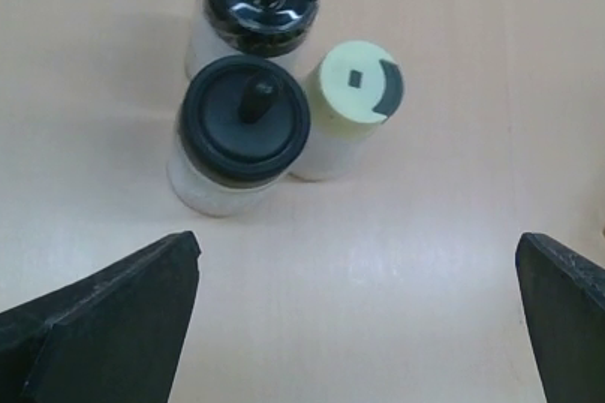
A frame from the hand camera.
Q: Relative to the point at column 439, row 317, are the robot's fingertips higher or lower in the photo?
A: In the photo, the robot's fingertips appear higher than the point at column 439, row 317.
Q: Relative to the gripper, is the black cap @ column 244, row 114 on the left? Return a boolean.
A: true
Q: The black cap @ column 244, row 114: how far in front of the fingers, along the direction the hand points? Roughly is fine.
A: 11cm ahead.
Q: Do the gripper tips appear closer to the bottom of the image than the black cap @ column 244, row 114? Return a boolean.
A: True.
